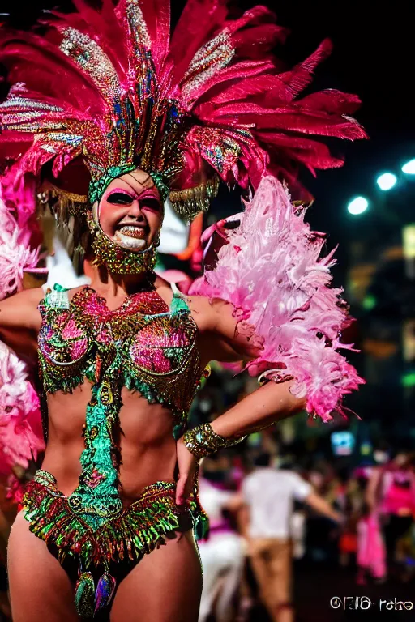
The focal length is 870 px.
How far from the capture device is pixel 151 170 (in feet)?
8.64

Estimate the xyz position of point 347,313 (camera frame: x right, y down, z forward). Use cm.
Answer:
(43, 1, 268)

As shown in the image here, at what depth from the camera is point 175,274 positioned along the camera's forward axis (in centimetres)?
298

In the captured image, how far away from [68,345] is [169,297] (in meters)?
0.36

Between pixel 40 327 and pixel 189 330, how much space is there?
456 mm

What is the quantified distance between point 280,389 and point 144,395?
0.40 meters

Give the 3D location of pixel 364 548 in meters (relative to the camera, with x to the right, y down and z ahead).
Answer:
(1.32, 2.01, 7.34)

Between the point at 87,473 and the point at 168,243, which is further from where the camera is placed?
the point at 168,243

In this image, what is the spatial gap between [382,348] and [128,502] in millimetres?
9532

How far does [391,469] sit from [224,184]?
520 centimetres

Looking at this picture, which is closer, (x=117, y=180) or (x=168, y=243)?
(x=117, y=180)

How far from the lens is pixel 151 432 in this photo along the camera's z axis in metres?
2.50

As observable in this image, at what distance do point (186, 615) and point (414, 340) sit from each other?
28.0 feet

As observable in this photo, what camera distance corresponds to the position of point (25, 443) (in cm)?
277

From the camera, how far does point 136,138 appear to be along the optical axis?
2590 millimetres

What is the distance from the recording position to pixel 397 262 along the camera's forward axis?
30.8ft

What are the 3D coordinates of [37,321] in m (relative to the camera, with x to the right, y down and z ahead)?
(-0.51, 0.03, 2.63)

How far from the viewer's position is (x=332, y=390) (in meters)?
2.51

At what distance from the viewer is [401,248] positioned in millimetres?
9188

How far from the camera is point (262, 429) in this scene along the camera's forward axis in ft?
8.54
